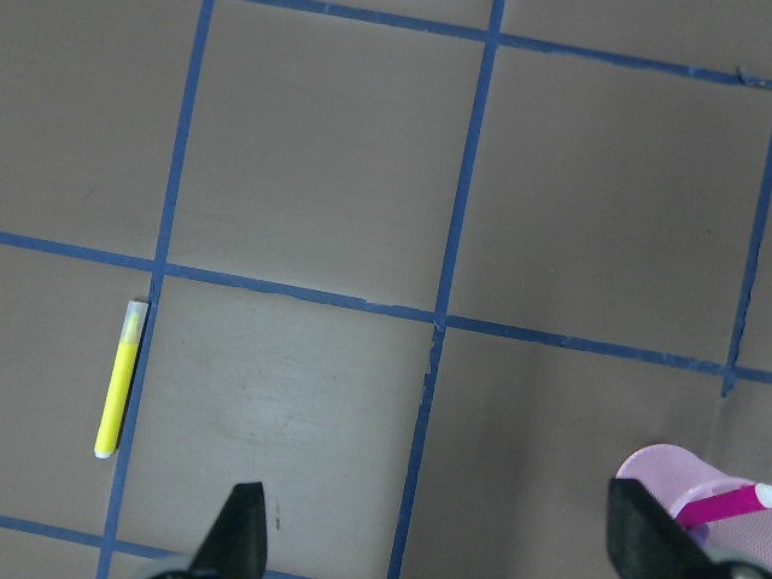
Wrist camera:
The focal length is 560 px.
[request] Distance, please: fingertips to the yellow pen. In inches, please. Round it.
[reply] Approximately 15 inches
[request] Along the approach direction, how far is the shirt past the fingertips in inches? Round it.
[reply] No shirt in view
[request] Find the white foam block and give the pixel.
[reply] Can't see any white foam block
